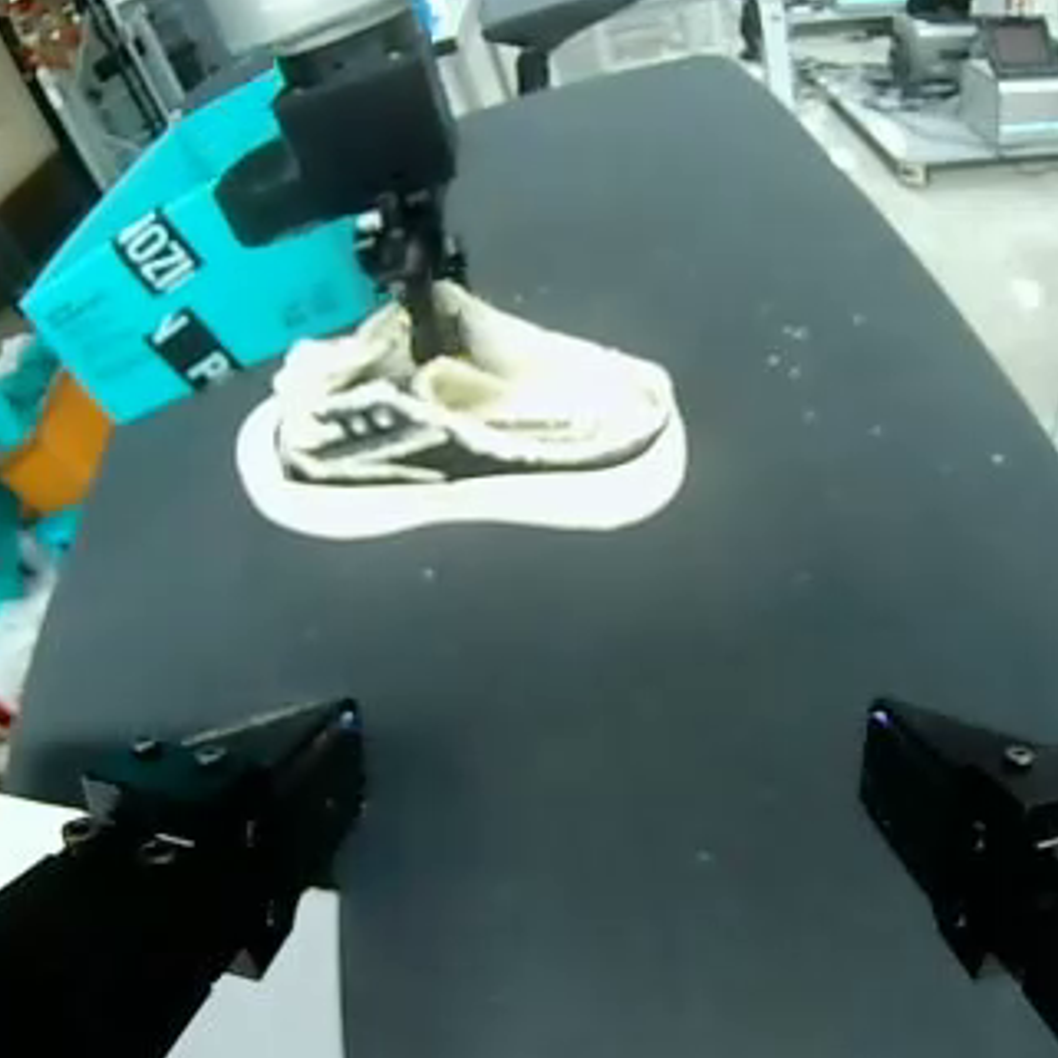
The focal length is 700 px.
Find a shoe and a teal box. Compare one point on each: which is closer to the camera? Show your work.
Shoe: at (548, 416), depth ≈ 35.7 cm
Teal box: at (153, 301), depth ≈ 44.6 cm
Compare the depths: 35.7 < 44.6
Answer: shoe
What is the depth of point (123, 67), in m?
2.61
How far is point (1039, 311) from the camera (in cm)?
134.2
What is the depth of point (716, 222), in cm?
48.7
